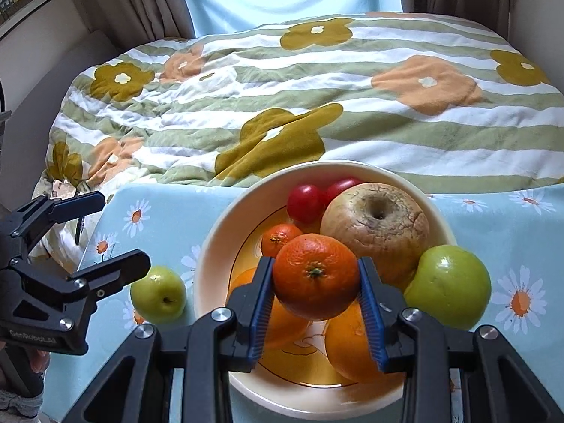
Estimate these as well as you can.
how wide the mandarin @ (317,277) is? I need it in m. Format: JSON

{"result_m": 0.036}

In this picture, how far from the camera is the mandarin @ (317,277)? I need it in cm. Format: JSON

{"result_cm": 9.9}

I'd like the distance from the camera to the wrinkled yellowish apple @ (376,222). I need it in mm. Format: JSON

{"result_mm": 152}

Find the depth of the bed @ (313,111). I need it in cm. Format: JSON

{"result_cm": 59.5}

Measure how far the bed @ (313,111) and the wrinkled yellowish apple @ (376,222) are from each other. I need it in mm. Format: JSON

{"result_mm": 495}

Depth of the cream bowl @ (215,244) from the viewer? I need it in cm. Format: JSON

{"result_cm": 20.8}

